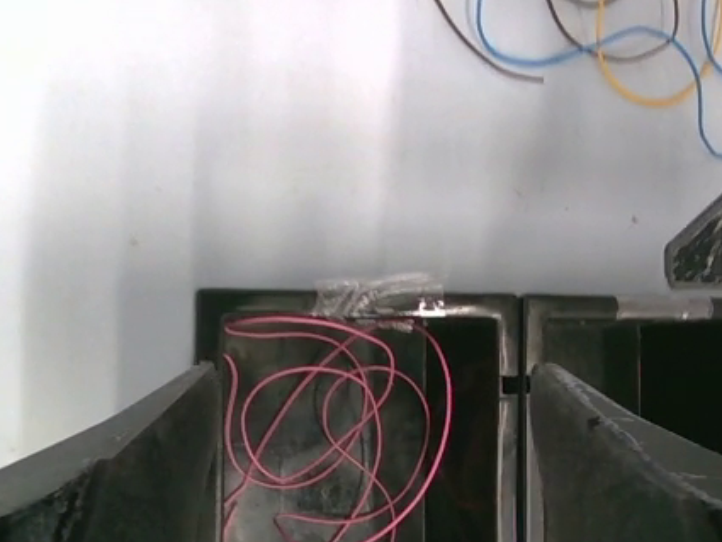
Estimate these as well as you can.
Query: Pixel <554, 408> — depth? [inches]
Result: approximately 5.0 inches
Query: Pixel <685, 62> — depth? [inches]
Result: approximately 14.7 inches
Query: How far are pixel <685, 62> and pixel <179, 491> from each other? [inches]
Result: approximately 14.6 inches
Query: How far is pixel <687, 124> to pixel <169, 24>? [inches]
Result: approximately 11.0 inches
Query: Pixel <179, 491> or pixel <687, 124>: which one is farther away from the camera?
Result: pixel <687, 124>
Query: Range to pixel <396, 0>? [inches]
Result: approximately 13.2 inches
